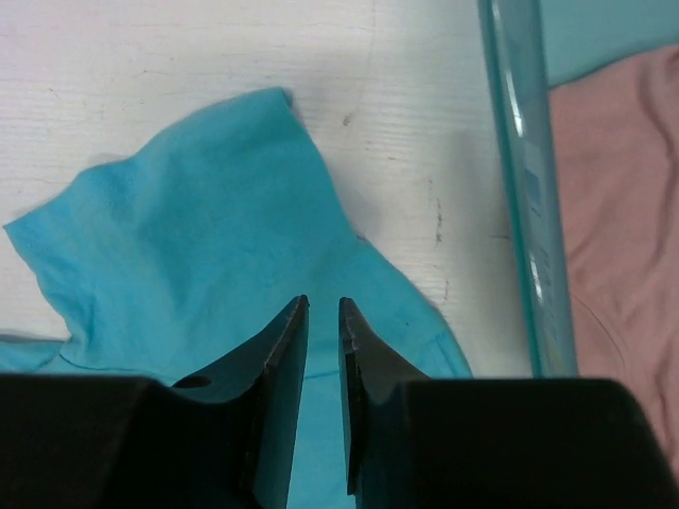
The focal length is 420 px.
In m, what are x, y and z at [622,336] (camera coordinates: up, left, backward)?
(-0.038, -0.142, -0.207)

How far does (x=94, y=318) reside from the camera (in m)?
0.225

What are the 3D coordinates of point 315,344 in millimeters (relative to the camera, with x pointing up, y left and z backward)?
(-46, 14, -232)

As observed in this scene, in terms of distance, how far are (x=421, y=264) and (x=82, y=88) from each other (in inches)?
7.20

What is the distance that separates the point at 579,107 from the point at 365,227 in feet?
0.361

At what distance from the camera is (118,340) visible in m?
0.228

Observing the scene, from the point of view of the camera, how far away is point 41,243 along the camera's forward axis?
0.688ft

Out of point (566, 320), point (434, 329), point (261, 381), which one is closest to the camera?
point (261, 381)

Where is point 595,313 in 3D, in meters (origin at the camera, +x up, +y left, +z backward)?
(-0.026, -0.126, -0.203)

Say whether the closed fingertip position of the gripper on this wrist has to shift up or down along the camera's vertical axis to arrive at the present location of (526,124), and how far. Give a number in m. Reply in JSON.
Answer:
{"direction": "up", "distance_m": 0.061}

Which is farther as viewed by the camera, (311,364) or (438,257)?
(311,364)

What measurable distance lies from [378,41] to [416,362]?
0.164 metres

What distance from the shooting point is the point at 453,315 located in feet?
0.742

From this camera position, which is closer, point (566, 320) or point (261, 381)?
point (261, 381)

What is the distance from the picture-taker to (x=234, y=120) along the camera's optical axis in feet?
0.626

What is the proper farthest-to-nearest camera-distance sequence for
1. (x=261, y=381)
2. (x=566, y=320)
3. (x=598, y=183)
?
1. (x=598, y=183)
2. (x=566, y=320)
3. (x=261, y=381)

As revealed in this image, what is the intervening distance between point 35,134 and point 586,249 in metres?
0.266

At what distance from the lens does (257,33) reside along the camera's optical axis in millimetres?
182

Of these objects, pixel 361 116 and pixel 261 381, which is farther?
pixel 361 116

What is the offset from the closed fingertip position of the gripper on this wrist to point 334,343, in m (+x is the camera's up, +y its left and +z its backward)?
(-0.029, -0.003, -0.082)

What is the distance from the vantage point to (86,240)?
209mm

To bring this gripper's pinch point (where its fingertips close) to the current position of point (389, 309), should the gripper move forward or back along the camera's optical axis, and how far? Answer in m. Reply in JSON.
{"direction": "forward", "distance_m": 0.075}

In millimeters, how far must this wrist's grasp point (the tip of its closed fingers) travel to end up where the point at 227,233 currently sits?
85

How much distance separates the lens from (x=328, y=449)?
9.94 inches

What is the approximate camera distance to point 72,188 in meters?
0.201

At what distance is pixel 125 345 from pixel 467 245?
19.3cm

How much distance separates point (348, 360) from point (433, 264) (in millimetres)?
135
